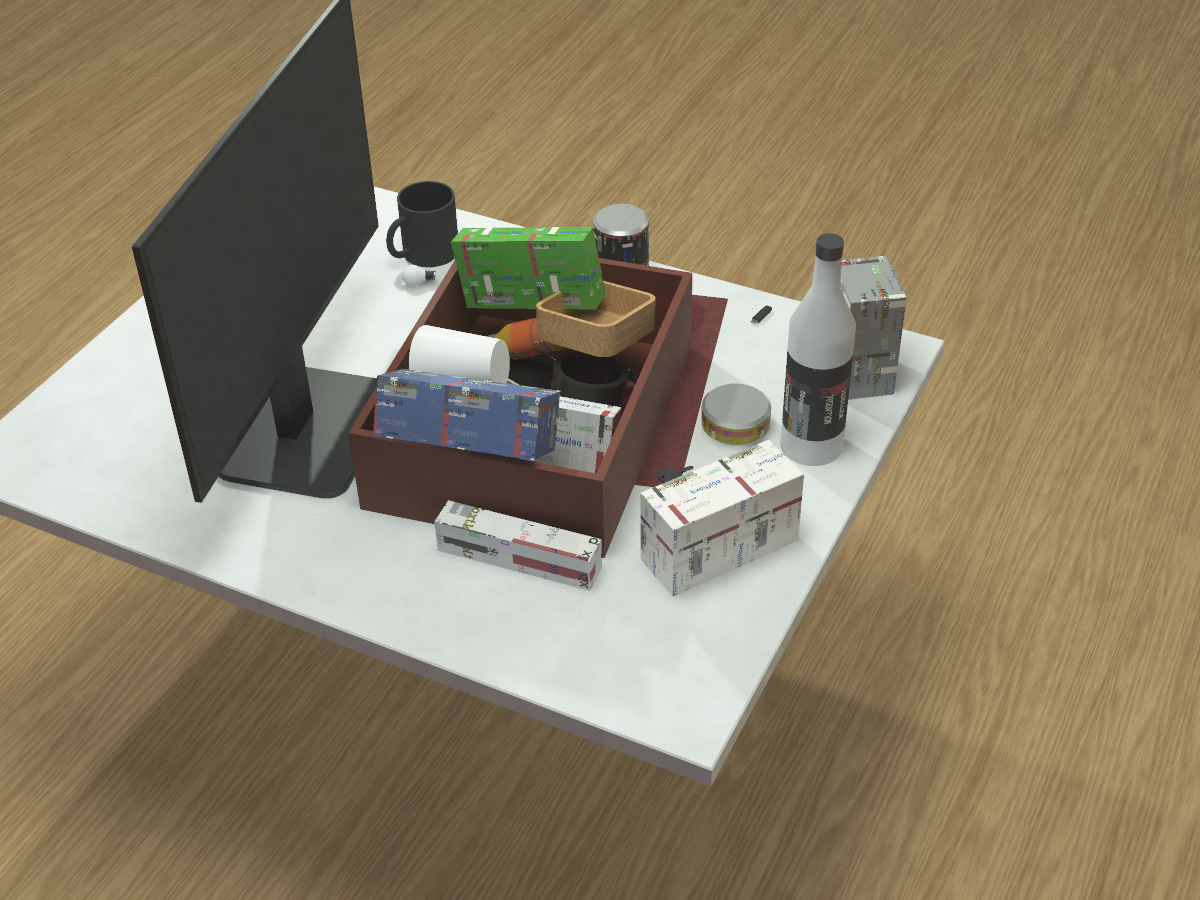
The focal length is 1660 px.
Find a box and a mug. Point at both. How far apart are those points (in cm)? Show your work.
Box: pixel (466, 413), depth ≈ 183.8 cm
Mug: pixel (425, 224), depth ≈ 227.3 cm
Offset across the image ≈ 28.3 cm
Depth offset = 227.3 - 183.8 = 43.5 cm
Total distance = sqrt(offset across the image^2 + depth offset^2) = sqrt(28.3^2 + 43.5^2) = 51.9 cm
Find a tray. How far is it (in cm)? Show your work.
Location: (598, 324)
Opposite edges: (537, 319), (654, 319)
Span in pixels = 654 - 537 = 117 px
Physical span ≈ 14.4 cm
Distance = focal length * physical span / span in pixels = 1660 * 14.4 / 117 = 204.3 cm
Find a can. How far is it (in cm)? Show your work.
Location: (736, 414)
Opposite edges: (701, 415), (770, 415)
Span in pixels = 770 - 701 = 69 px
Physical span ≈ 8.4 cm
Distance = focal length * physical span / span in pixels = 1660 * 8.4 / 69 = 202.1 cm
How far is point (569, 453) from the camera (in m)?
1.955
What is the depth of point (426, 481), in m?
1.895
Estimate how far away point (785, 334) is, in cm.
219.5
